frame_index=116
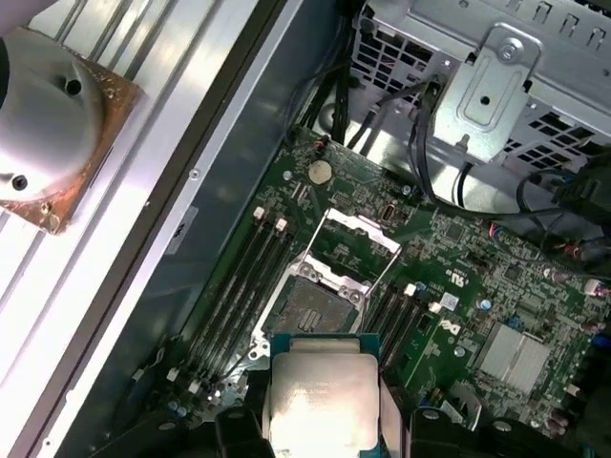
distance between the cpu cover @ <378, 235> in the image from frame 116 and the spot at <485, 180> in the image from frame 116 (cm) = 11.1
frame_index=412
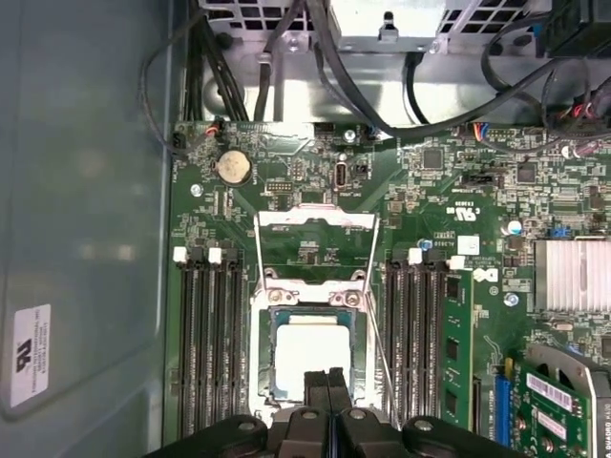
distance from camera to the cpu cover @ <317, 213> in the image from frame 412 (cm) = 23.2
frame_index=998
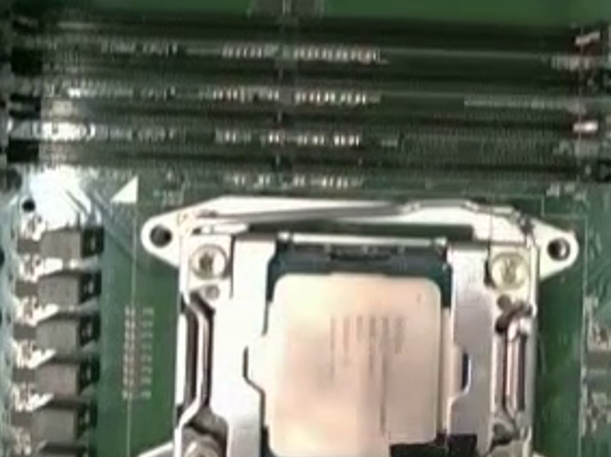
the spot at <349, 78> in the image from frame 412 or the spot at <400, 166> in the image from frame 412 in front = spot at <349, 78> in the image from frame 412
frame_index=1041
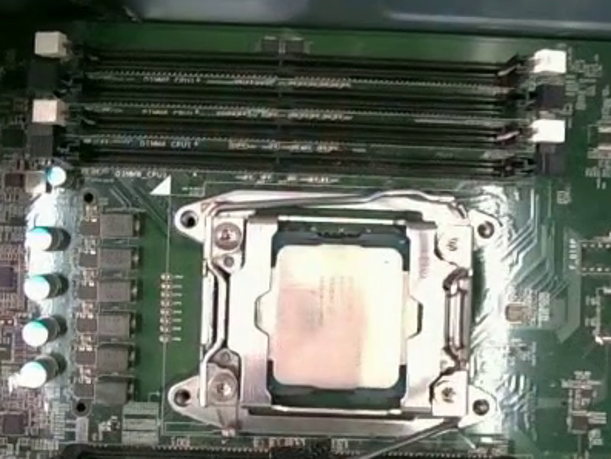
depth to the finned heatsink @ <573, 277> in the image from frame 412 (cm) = 22.1
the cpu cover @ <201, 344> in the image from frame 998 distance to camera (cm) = 20.4
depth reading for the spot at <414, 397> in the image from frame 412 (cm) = 22.6
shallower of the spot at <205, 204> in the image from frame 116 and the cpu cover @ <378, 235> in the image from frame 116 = spot at <205, 204> in the image from frame 116
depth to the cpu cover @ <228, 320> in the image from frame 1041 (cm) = 18.6
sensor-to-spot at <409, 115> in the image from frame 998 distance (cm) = 19.9
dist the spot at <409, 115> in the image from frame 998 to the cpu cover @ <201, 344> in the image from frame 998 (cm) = 7.1
